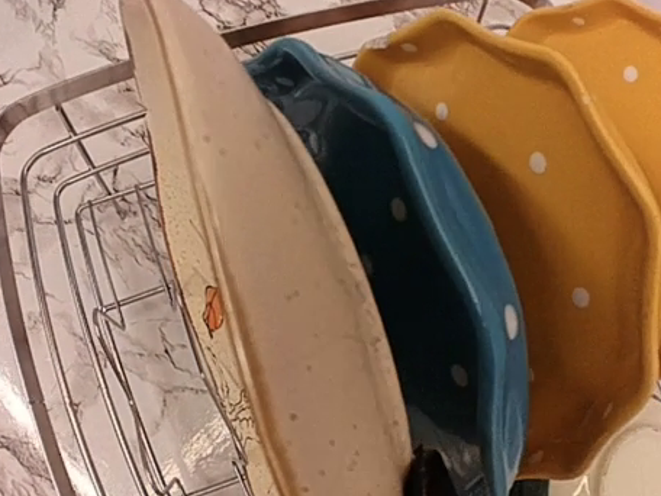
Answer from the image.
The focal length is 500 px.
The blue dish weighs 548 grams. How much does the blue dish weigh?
548 grams.
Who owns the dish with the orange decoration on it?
The photo can't tell me who owns it.
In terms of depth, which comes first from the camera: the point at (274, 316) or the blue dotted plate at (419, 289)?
the point at (274, 316)
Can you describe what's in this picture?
Several colorful dishes, including cream, blue and yellow ones, stand on edge in a wire rack on a marble-patterned surface.
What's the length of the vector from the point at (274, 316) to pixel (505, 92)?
13.4 cm
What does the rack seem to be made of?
It seems to be made of metal wire.
